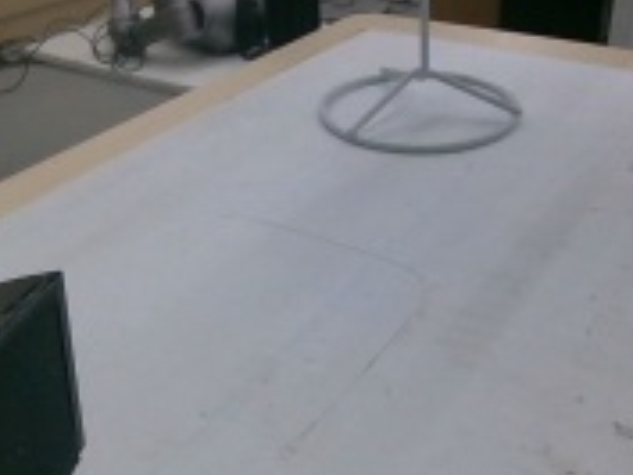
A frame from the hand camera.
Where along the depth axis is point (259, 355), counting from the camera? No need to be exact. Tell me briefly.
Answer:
About 326 mm.
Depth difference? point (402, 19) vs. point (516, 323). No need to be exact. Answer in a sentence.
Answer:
The gap is 386 mm.
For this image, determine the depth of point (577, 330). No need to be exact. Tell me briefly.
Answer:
Maybe 325 mm.
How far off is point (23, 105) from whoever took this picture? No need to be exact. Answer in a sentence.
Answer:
The camera is 2332 mm from point (23, 105).
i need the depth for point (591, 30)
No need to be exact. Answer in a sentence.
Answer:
The depth is 2021 mm.
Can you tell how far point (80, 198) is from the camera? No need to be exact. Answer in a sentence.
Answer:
It's 456 mm away.
